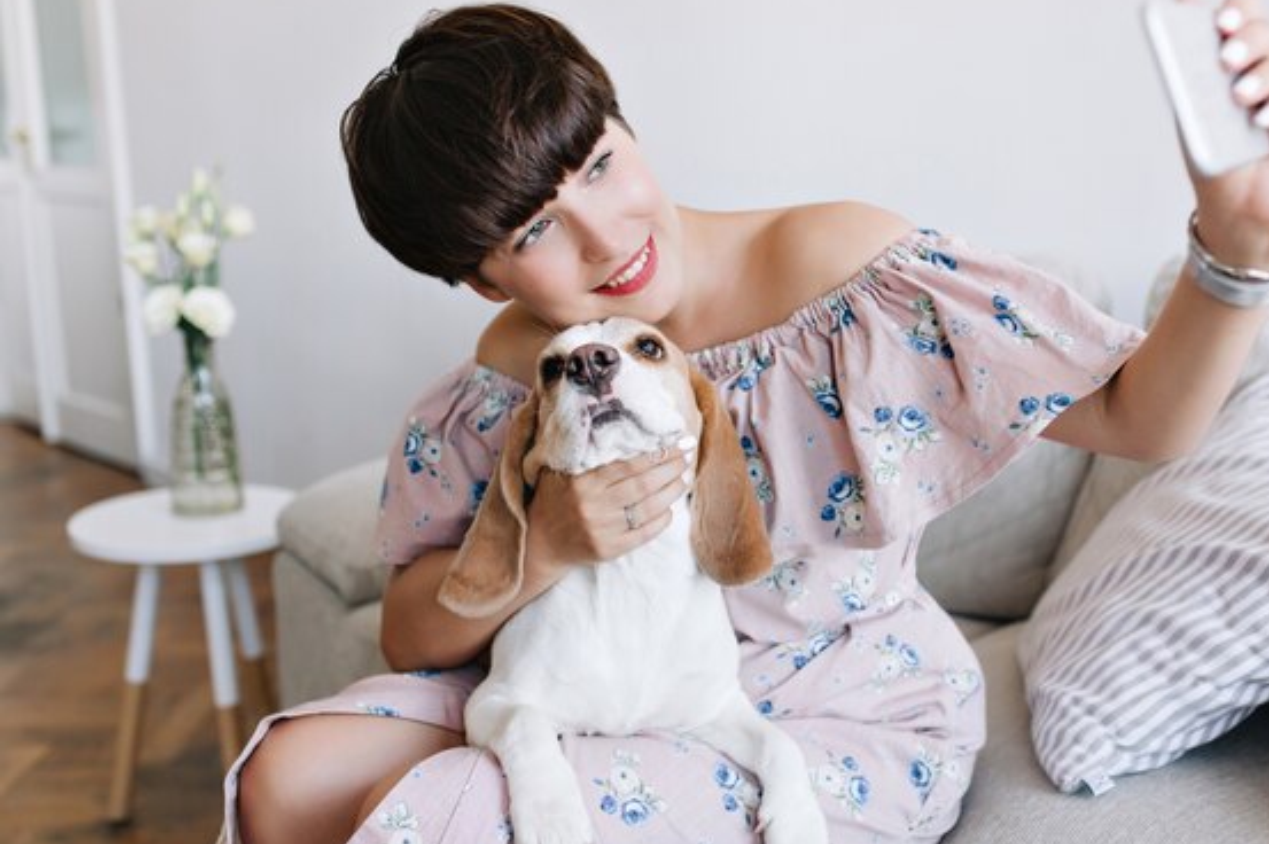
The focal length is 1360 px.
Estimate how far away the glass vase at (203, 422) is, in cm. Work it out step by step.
Edge pixels: (201, 332), (201, 515)
Physical size ≈ 30.6 cm
Size in pixels = 515 − 332 = 183 px
Depth = focal length × physical size ÷ size in pixels = 1360 × 30.6 ÷ 183 = 227.4 cm
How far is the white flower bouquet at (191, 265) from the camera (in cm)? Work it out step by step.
Edge pixels: (204, 169), (204, 336)
Physical size ≈ 27.4 cm
Size in pixels = 336 − 169 = 167 px
Depth = focal length × physical size ÷ size in pixels = 1360 × 27.4 ÷ 167 = 223.1 cm
